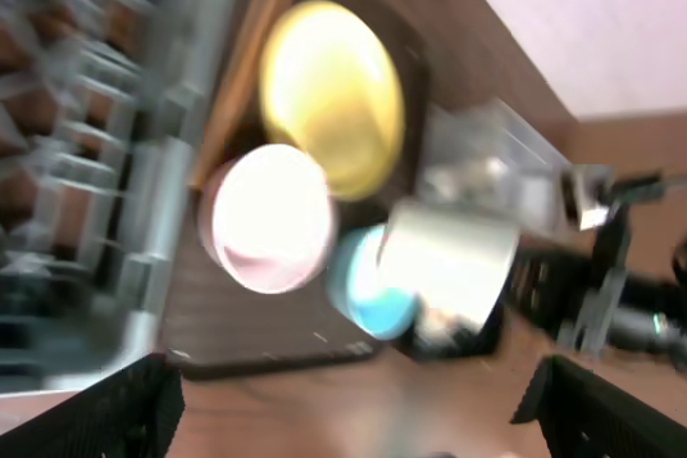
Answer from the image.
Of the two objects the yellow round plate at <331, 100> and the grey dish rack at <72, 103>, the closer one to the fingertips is the grey dish rack.
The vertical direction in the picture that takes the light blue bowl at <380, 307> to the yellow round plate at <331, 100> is up.
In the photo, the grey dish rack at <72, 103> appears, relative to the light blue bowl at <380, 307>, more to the left.
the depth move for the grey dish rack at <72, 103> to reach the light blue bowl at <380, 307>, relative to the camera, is farther
